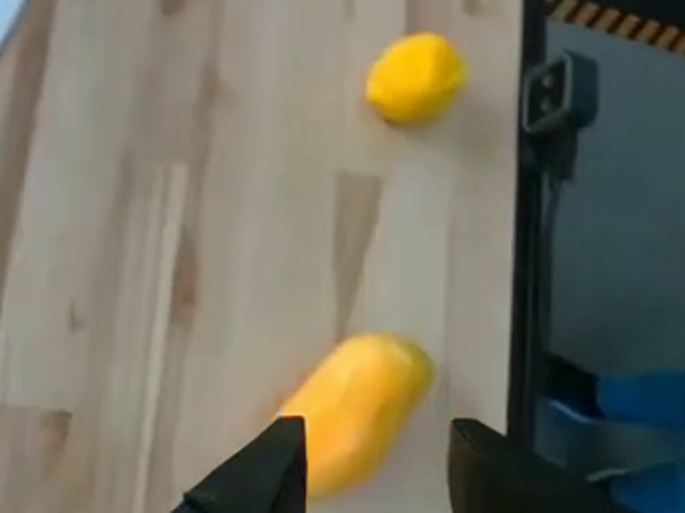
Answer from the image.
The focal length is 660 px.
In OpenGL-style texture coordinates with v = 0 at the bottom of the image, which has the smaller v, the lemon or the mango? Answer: the mango
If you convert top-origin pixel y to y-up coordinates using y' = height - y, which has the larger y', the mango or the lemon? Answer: the lemon
